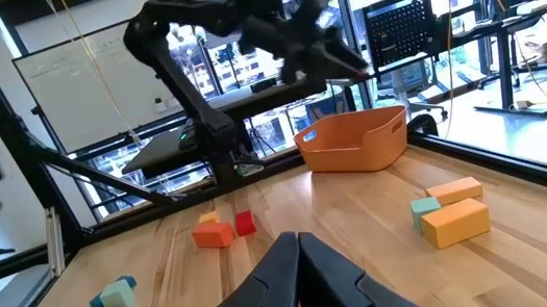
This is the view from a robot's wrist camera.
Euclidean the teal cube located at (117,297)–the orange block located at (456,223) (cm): 41.9
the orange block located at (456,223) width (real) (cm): 3.7
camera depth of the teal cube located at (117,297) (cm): 44.4
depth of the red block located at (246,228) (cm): 54.0
